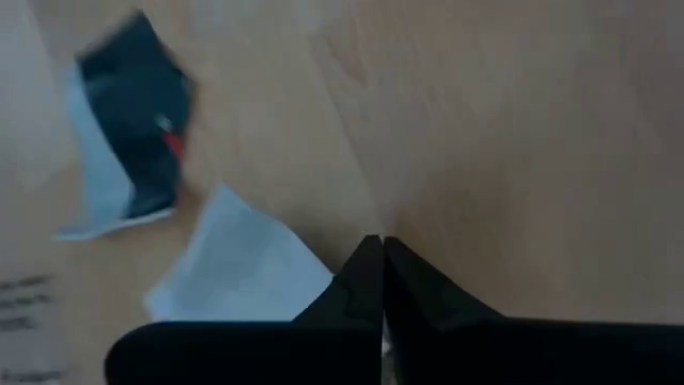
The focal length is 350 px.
What's the camera's distance to point 462,263 in cm? No need to be exact. Spell it out. twelve centimetres
what is distance of point 313,138 to the camera
Answer in cm. No need to be exact. Spell it out. fourteen centimetres
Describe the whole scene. A dark gripper reaches in from the bottom over a light brown, wood-like surface. Near it is a pale scrap, with a crumpled dark and pale piece that has a bit of red on it at the upper left. Some blurry dark print shows at the lower left, and the right side is mostly bare.
Would you say the white paper scrap at 245,266 sits under 20 centimetres away from the camera? yes
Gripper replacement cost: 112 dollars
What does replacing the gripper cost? Replacing the gripper costs 112 dollars.
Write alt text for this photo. A blurry, dim view past a dark gripper of scraps on a light brown surface.
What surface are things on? They are on a light brown surface that looks like wood.
From where the camera sits, does point 350,225 lie nearer than point 27,340? yes
